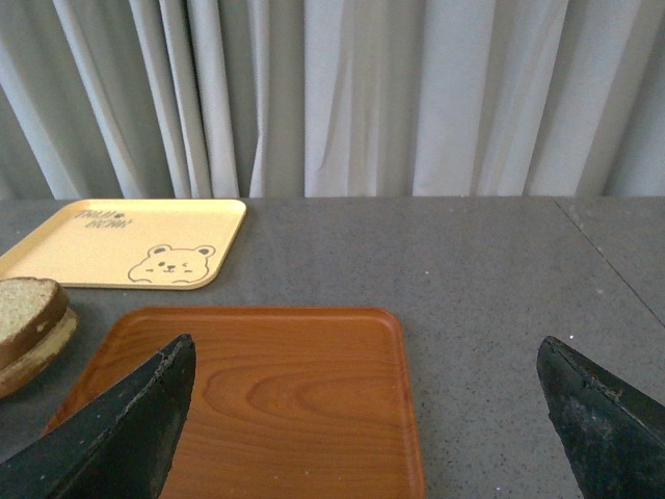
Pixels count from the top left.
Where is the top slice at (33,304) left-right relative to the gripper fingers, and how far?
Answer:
0.279 m left.
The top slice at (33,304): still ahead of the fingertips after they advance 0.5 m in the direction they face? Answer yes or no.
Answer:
No.
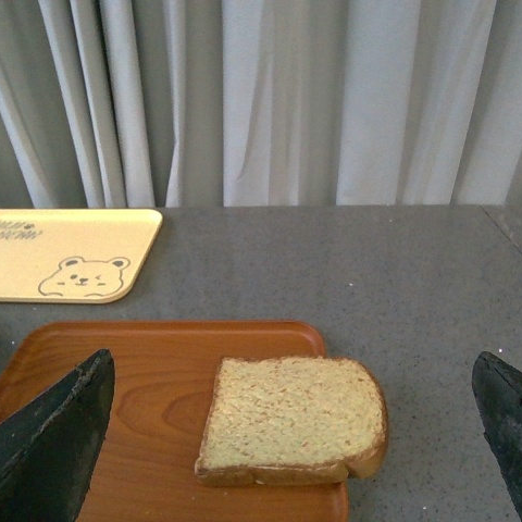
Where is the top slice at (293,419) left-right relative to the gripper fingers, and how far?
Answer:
0.019 m right.
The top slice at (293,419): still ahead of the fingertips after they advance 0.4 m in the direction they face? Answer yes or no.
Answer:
No.
